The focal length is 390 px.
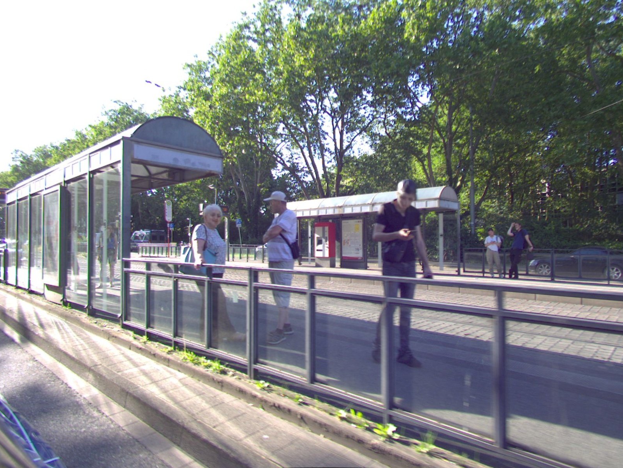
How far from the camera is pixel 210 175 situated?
6.91 meters

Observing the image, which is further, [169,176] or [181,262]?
[169,176]

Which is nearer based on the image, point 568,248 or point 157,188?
point 157,188

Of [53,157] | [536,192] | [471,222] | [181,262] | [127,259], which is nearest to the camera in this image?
[181,262]

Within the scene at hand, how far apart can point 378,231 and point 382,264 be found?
0.30 metres

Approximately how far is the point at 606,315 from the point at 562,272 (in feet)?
14.2

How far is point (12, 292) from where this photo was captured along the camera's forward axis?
9642 mm

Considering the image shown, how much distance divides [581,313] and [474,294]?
9.81ft

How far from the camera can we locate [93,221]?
659 centimetres

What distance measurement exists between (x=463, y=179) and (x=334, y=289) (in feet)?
56.4

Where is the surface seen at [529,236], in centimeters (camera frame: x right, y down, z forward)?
(1371, 18, 2382)

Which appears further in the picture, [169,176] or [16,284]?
[16,284]

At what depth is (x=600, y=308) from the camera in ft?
27.8

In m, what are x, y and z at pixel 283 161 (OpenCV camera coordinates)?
(-2.23, -5.76, 31.75)

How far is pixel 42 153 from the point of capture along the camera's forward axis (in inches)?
2992

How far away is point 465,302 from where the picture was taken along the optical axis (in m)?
9.31

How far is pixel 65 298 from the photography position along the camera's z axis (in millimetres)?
7488

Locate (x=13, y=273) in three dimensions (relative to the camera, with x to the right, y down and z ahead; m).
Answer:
(-7.65, 0.99, 10.34)

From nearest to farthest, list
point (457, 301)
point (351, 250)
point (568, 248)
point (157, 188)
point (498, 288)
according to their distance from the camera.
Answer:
point (157, 188)
point (457, 301)
point (498, 288)
point (568, 248)
point (351, 250)

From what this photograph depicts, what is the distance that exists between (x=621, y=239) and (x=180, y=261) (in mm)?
29415

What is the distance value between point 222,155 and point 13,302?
594 centimetres

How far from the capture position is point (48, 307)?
744cm

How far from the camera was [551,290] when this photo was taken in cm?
939
